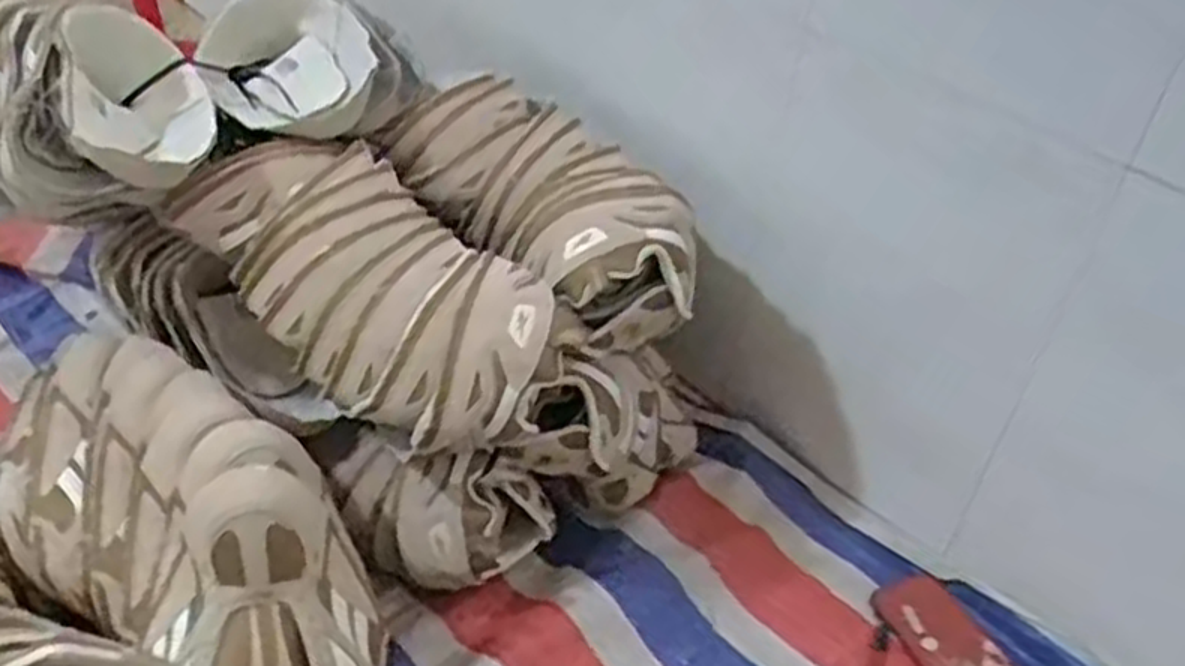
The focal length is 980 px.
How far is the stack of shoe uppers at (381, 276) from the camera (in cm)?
81.5
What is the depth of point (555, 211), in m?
0.846
